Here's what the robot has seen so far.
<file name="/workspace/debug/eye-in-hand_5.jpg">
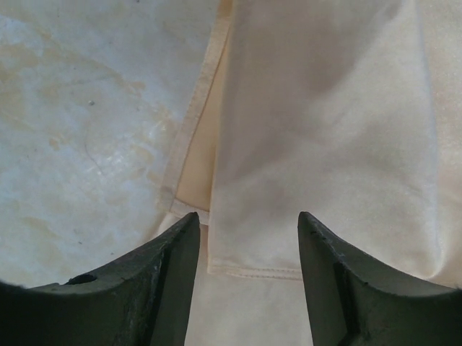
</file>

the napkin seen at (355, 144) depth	172 mm
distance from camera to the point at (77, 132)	170 mm
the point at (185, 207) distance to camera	182 mm
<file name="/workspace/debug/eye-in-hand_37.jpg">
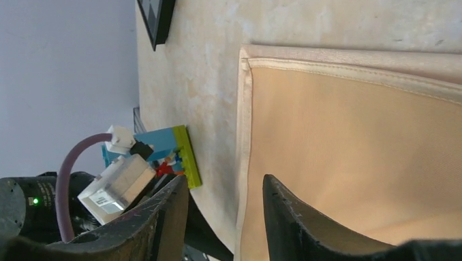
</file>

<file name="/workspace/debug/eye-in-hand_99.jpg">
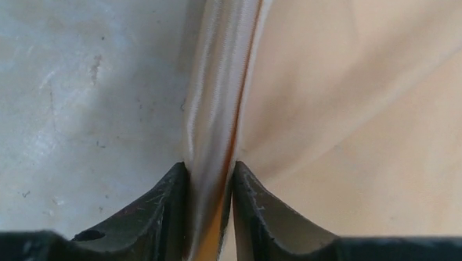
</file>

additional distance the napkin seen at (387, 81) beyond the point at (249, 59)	26 mm
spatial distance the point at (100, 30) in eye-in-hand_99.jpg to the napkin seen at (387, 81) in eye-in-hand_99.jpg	133 mm
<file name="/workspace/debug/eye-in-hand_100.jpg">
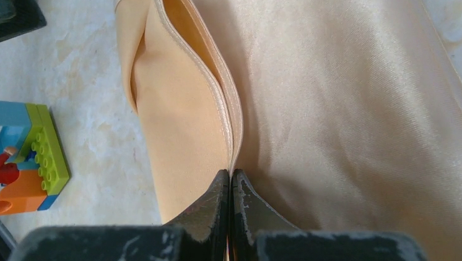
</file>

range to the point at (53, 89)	303 mm
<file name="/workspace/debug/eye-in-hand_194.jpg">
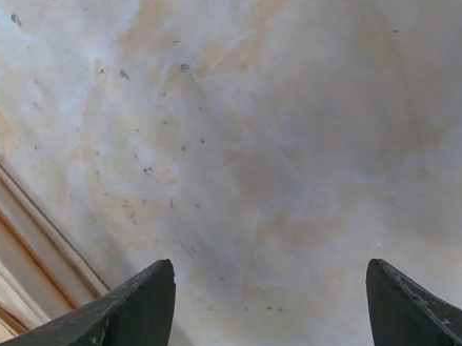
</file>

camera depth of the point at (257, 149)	173 mm
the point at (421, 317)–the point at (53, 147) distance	190 mm
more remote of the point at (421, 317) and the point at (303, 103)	The point at (303, 103)
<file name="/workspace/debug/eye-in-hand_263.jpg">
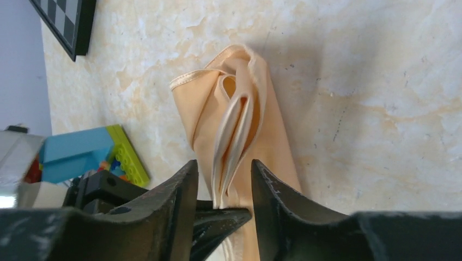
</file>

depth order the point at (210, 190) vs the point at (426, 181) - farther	The point at (210, 190)
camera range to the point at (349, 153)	157 mm
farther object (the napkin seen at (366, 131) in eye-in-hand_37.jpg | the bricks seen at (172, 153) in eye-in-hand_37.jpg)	The bricks
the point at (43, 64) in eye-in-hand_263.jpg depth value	539 mm
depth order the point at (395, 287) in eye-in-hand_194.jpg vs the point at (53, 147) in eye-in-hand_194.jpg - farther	The point at (53, 147) in eye-in-hand_194.jpg
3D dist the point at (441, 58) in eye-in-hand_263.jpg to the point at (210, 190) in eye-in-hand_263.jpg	173 mm
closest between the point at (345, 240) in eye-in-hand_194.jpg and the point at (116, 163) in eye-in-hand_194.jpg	The point at (345, 240) in eye-in-hand_194.jpg
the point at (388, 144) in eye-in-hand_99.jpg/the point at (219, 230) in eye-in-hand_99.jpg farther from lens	The point at (388, 144) in eye-in-hand_99.jpg
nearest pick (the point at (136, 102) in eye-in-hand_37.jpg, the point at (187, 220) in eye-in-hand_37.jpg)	The point at (187, 220) in eye-in-hand_37.jpg
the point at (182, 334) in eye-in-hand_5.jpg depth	114 mm
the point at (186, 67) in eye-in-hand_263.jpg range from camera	239 mm
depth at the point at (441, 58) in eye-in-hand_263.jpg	122 mm
